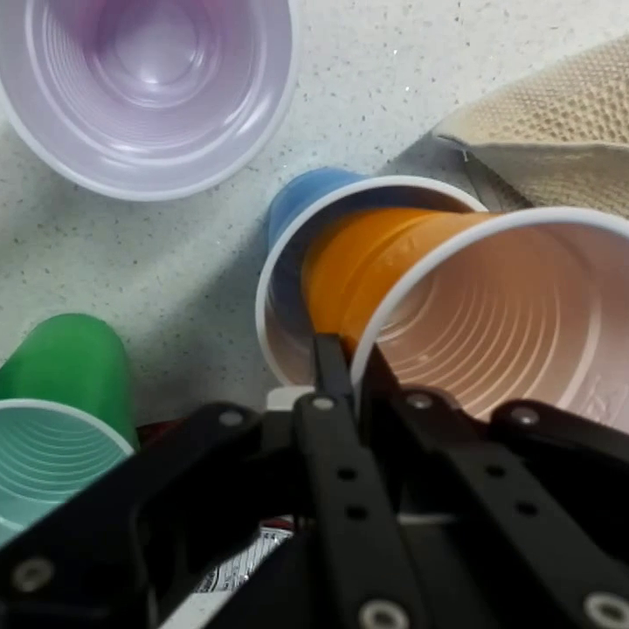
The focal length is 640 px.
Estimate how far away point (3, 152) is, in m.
0.306
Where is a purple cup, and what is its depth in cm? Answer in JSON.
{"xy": [146, 81], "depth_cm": 29.6}
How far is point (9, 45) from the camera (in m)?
0.189
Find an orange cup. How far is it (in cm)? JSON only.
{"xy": [363, 252], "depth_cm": 19.0}
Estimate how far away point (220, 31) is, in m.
0.286
